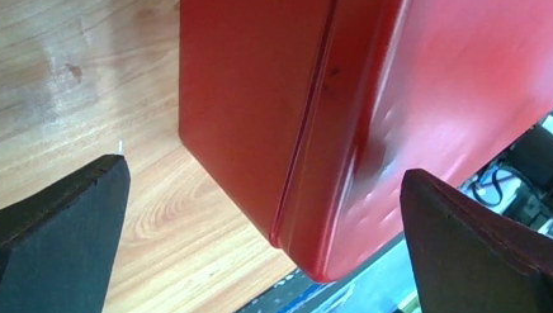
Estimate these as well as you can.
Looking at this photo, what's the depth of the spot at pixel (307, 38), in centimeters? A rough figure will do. 12 centimeters
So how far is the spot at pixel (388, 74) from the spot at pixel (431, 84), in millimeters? 27 millimeters
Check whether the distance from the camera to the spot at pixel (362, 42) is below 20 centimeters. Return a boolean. True
